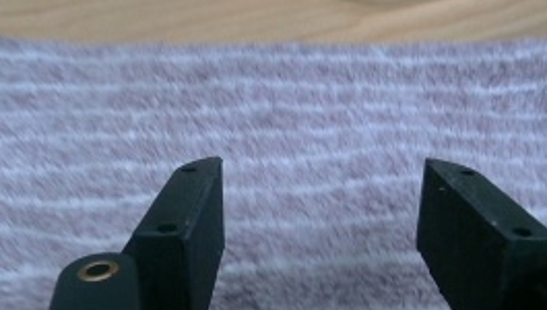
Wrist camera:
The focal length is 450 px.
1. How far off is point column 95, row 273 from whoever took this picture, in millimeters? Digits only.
68
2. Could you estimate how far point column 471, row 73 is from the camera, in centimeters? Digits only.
20.2
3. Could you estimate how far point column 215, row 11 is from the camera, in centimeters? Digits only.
22.6
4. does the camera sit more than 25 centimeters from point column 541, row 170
No.
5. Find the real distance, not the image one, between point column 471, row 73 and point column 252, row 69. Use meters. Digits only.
0.099
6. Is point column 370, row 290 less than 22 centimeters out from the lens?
Yes.
